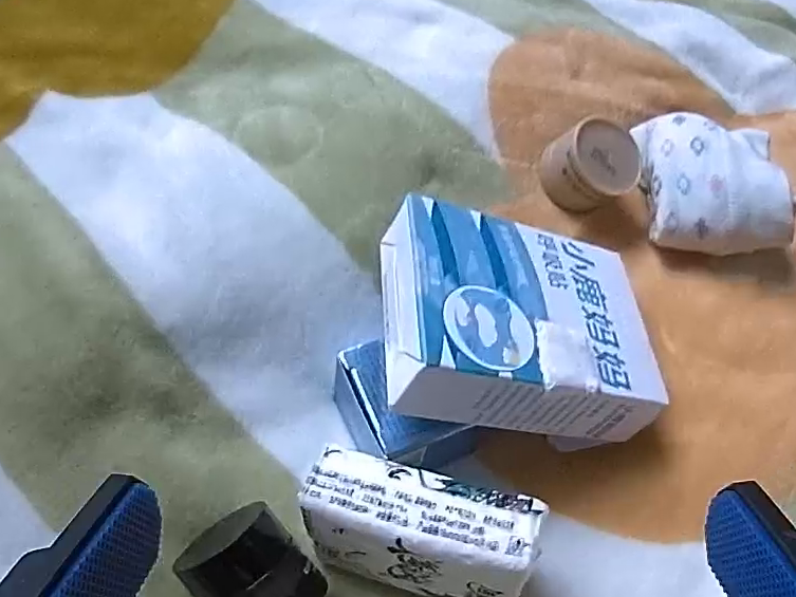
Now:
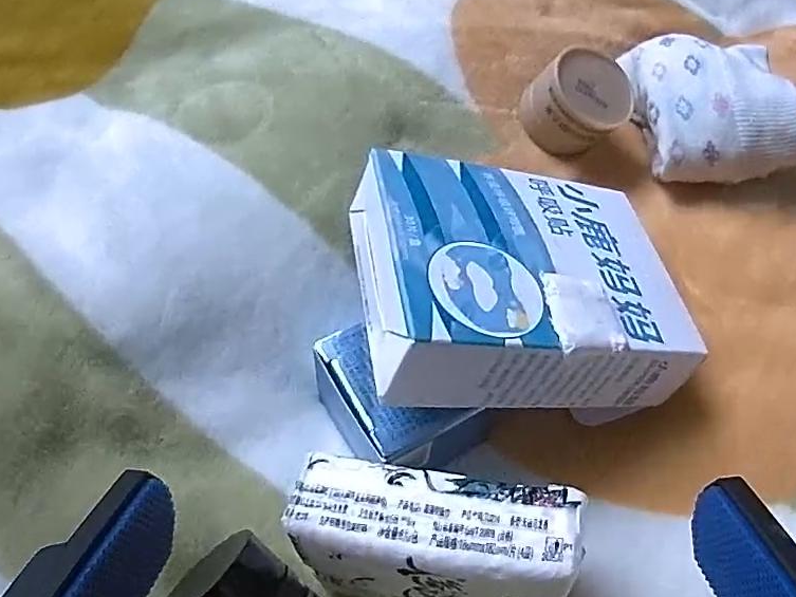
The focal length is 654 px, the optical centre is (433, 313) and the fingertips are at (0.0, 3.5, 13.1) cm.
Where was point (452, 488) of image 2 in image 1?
[440, 486]
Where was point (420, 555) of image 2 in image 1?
[407, 537]
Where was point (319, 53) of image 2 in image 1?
[368, 91]
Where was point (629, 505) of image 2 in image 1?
[584, 522]
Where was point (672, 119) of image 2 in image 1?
[672, 193]
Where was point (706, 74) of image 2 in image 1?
[708, 156]
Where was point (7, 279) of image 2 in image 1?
[72, 259]
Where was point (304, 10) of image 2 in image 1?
[359, 46]
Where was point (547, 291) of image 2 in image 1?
[538, 335]
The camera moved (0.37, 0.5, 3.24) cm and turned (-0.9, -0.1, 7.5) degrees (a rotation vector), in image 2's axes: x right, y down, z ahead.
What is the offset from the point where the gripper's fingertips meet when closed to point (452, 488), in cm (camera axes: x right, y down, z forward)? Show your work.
Match in image 1: (440, 486)
Lens distortion: too large to triangulate
Depth ≈ 14.0 cm
Right of the camera ≈ 0.4 cm
Down from the camera ≈ 3.9 cm
From the fingertips = (right, down, depth) - fingertips = (0.4, 3.9, 14.0) - (0.0, 3.5, 13.1) = (0.4, 0.4, 0.9) cm
If I closed now, would that point be between the fingertips? maybe
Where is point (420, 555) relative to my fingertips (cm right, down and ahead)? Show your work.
Match in image 1: (407, 537)
Lens distortion: small
Corrected for the turn = (407, 537) rotated by (0.9, 0.1, -7.5) degrees = (437, 527)
Disparity in y = 527 - 555 = -28 px
Pixels from centre = 527 - 313 = 214 px
Depth = (focal length * move down - pixels from centre * move ahead) / disparity = (654 * 0.5 - 214 * 3.24) / (-28) = (327 - 693.36) / (-28) = -366.36 / (-28) = 13.1 cm
Right of the camera ≈ -0.3 cm
Down from the camera ≈ 5.1 cm
From the fingertips = (right, down, depth) - fingertips = (-0.3, 5.1, 13.1) - (0.0, 3.5, 13.1) = (-0.3, 1.6, 0.0) cm
If I closed now, would that point be between the fingertips? maybe
